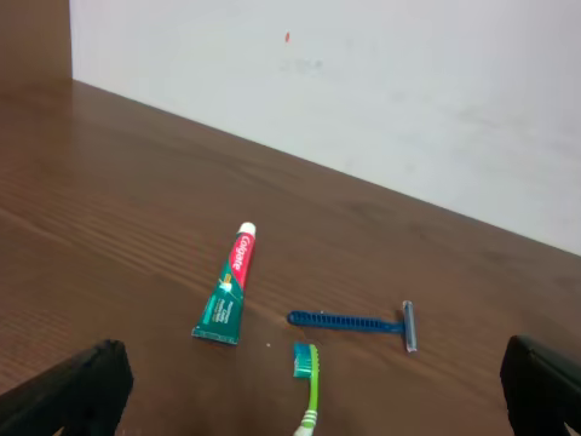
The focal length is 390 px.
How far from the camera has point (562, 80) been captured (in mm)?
483

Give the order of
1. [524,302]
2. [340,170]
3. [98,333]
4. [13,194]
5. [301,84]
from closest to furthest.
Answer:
1. [98,333]
2. [13,194]
3. [524,302]
4. [301,84]
5. [340,170]

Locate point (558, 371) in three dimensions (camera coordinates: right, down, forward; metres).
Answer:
(0.052, 0.029, 0.073)

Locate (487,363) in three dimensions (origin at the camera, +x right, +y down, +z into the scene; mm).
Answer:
(177, 131, 343)

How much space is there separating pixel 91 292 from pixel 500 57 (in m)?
0.532

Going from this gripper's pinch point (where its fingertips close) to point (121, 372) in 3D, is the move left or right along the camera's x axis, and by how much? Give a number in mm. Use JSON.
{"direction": "left", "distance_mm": 43}

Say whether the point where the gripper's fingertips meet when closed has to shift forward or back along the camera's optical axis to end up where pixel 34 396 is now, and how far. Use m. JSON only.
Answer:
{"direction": "back", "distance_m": 0.028}

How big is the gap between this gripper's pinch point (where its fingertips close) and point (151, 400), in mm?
197

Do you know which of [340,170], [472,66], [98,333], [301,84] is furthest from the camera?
[340,170]

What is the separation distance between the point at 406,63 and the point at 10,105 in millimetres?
545

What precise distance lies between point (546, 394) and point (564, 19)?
0.545 metres

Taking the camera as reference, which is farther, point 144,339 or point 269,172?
point 269,172

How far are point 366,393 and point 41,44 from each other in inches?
26.18

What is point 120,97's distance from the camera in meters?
0.671

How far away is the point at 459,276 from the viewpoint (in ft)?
1.486

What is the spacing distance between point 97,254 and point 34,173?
15.5 cm

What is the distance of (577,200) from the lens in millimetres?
543

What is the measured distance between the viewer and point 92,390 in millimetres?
81

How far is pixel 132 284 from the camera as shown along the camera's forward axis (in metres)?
0.329

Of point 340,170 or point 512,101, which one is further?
point 340,170

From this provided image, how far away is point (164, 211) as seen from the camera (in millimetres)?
426

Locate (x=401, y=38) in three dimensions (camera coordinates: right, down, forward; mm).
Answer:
(147, -239, 514)

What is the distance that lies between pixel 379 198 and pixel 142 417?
433 millimetres

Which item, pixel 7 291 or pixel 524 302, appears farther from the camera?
pixel 524 302

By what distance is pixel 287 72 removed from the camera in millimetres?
577

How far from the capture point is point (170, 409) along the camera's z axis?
0.247 m

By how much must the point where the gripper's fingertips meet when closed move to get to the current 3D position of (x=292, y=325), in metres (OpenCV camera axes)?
(-0.001, 0.056, 0.235)
